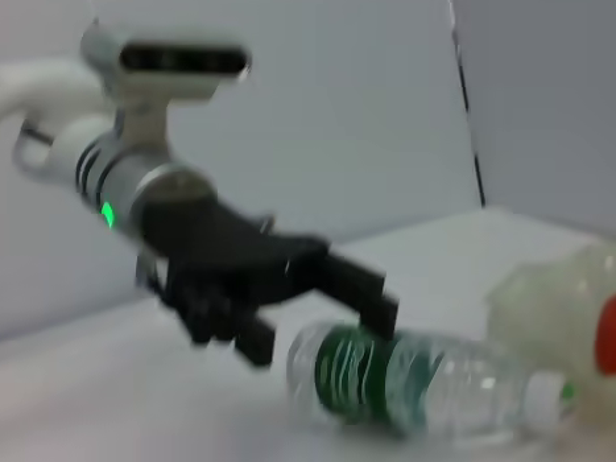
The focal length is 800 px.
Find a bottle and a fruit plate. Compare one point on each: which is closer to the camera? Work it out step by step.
Bottle: pixel (450, 387), depth ≈ 45.7 cm
Fruit plate: pixel (546, 308), depth ≈ 56.3 cm
Compare the depths: 45.7 < 56.3
Closer to the camera: bottle
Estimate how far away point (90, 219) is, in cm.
89.0
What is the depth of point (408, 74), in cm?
96.8
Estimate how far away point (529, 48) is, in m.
0.84
